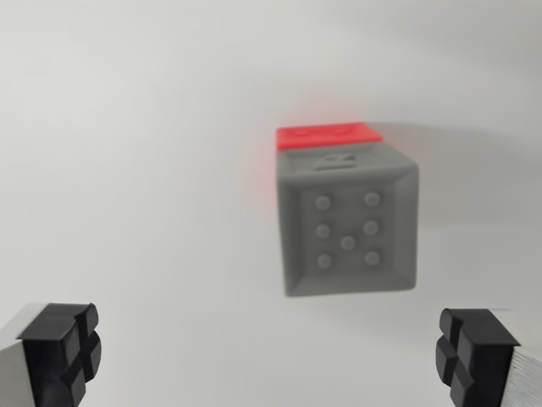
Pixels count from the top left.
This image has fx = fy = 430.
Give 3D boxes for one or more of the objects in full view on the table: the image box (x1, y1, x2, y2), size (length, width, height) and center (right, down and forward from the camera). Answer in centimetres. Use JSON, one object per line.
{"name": "gray cube block", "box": [277, 142, 419, 296], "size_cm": [5.6, 5.4, 10.5], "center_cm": [3.2, -0.4, 22.2]}

